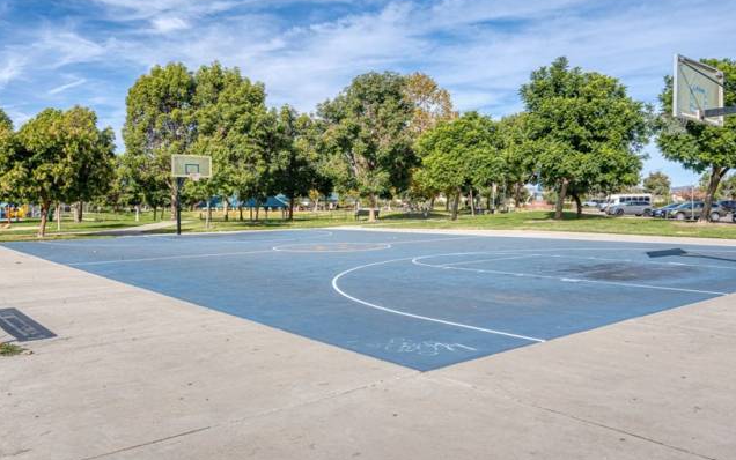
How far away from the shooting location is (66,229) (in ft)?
149

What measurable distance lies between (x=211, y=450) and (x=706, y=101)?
56.0ft

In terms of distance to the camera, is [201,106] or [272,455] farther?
[201,106]

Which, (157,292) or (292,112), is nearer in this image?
(157,292)

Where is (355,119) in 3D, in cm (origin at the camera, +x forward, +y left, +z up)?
(5762, 120, 1104)

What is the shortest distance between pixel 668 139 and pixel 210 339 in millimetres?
39432

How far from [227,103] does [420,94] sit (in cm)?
2469

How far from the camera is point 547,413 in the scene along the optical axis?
534cm

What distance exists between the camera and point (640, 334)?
8.52m

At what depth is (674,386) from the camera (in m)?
6.10

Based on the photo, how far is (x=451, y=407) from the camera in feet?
18.1

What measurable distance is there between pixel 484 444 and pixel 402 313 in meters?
5.58

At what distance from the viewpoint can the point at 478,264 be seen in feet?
60.3

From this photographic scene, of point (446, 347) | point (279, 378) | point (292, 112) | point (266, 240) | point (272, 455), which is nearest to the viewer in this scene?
point (272, 455)

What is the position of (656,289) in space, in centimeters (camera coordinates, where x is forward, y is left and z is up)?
(1294, -652, -134)

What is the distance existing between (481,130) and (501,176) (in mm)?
5510

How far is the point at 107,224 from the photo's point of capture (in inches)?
2126

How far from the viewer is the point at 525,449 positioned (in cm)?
457

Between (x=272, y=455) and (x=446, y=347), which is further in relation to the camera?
(x=446, y=347)

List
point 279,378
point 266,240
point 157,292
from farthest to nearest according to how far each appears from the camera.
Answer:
1. point 266,240
2. point 157,292
3. point 279,378

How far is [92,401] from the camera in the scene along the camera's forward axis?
233 inches

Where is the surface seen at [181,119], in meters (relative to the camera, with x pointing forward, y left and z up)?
(58.01, 18.59, 11.03)

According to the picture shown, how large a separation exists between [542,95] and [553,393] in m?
44.8
